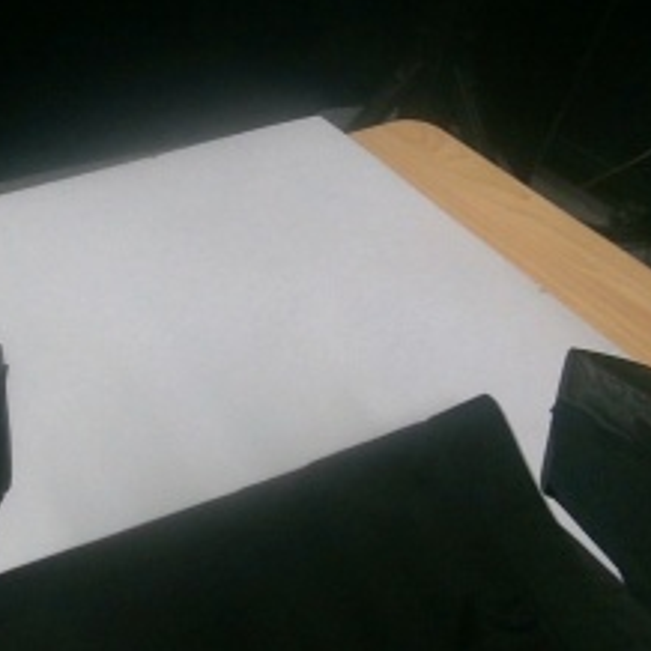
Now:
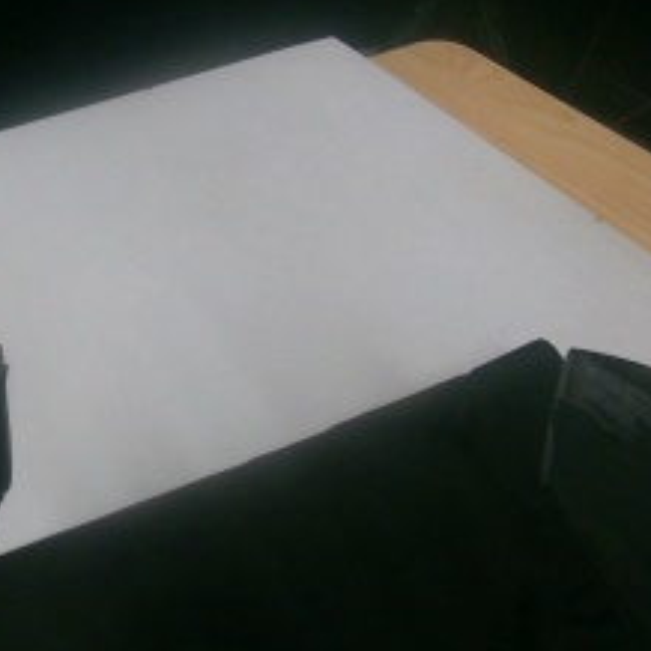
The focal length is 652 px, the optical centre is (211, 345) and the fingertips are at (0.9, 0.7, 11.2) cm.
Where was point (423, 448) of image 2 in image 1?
[386, 483]
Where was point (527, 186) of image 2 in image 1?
[482, 258]
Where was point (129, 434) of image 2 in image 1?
[131, 464]
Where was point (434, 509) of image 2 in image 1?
[394, 533]
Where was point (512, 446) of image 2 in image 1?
[461, 482]
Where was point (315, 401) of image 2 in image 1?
[295, 440]
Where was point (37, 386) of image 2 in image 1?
[50, 420]
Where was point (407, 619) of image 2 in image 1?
[368, 624]
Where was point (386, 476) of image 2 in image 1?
[355, 505]
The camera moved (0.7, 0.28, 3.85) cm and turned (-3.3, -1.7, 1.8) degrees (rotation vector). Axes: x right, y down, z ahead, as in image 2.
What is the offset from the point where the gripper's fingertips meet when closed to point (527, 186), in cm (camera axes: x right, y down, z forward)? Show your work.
Match in image 1: (482, 258)
Lens distortion: small
Without the rotation = (482, 258) rotated by (3.3, 1.7, -1.8) degrees = (504, 209)
Shift in x = 504 - 527 = -23 px
Pixels from centre = 504 - 211 = 293 px
Depth = (focal length * move right - pixels from centre * move ahead) / shift = (652 * 0.7 - 293 * 3.85) / (-23) = (456.4 - 1128.05) / (-23) = -671.65 / (-23) = 29.2 cm
Right of the camera = (x - centre x) * depth / focal length = (527 - 211) * 29.2 / 652 = 14.2 cm
Down from the camera = (y - centre y) * depth / focal length = (186 - 345) * 29.2 / 652 = -7.1 cm
Offset = (right, down, depth) - fingertips = (14.2, -7.1, 29.2) - (0.9, 0.7, 11.2) = (13.3, -7.8, 18.0) cm
If I closed now, would that point be between the fingertips? no
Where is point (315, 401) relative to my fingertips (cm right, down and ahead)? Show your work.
Match in image 1: (295, 440)
Lens distortion: small
Without the rotation = (295, 440) rotated by (3.3, 1.7, -1.8) degrees = (316, 399)
Shift in y = 399 - 401 = -2 px, too small to triangulate
Depth: about 22.0 cm
Right of the camera = (x - centre x) * depth / focal length = (315 - 211) * 22.0 / 652 = 3.5 cm
Down from the camera = (y - centre y) * depth / focal length = (401 - 345) * 22.0 / 652 = 1.9 cm
Offset = (right, down, depth) - fingertips = (3.5, 1.9, 22.0) - (0.9, 0.7, 11.2) = (2.6, 1.2, 10.8) cm
If I closed now, would that point be between the fingertips? no
